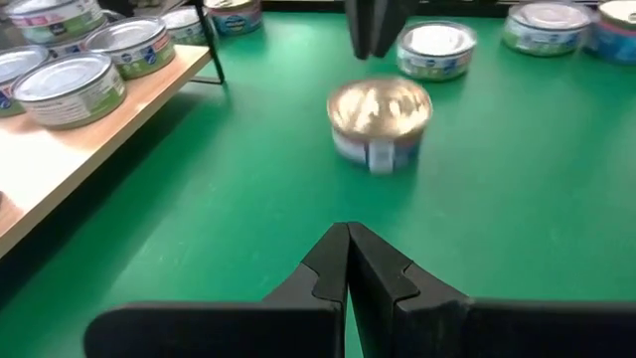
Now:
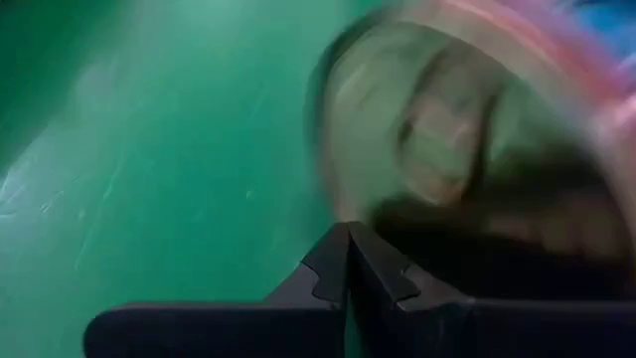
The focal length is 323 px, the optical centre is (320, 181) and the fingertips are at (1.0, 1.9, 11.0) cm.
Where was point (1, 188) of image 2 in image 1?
[144, 247]
